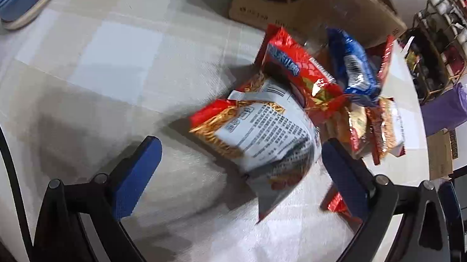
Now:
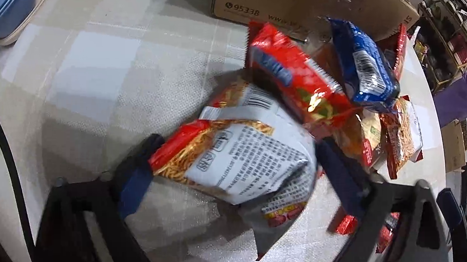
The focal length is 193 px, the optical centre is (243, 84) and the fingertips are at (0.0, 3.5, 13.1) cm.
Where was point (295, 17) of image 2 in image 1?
[298, 24]
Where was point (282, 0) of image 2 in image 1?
[288, 9]
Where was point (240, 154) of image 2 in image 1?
[258, 124]
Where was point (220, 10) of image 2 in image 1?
[234, 13]
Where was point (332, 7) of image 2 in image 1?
[330, 18]
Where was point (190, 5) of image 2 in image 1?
[207, 5]
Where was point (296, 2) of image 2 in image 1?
[299, 11]
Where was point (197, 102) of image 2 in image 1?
[214, 89]
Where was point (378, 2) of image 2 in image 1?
[369, 16]
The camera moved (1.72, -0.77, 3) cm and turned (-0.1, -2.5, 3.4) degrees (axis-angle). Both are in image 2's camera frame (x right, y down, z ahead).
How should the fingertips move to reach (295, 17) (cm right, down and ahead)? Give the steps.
In image 1: (298, 24)
Lens distortion: small
Corrected for the turn = (298, 24) rotated by (0.1, 2.5, -3.4) degrees = (304, 19)
Parallax in x = 304 - 295 = 9 px, too small to triangulate
Estimated depth: about 18.7 cm
Right of the camera: about 5.4 cm
Down from the camera: about -6.9 cm
From the fingertips = (right, down, depth) - fingertips = (5.4, -6.9, 18.7) - (0.0, 3.5, 13.1) = (5.4, -10.4, 5.6) cm
Between the fingers? no
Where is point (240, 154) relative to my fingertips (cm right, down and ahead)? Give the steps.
In image 1: (258, 124)
Lens distortion: small
Corrected for the turn = (258, 124) rotated by (0.1, 2.5, -3.4) degrees = (269, 123)
Parallax in y = 123 - 154 = -31 px
Pixels from centre = 123 - 84 = 39 px
Depth = (focal length * move down - pixels from centre * move ahead) / parallax = (193 * (-0.77) - 39 * 3) / (-31) = (-148.61 - 117) / (-31) = -265.61 / (-31) = 8.6 cm
Right of the camera: about -0.1 cm
Down from the camera: about 3.3 cm
From the fingertips = (right, down, depth) - fingertips = (-0.1, 3.3, 8.6) - (0.0, 3.5, 13.1) = (-0.1, -0.2, -4.5) cm
Between the fingers? maybe
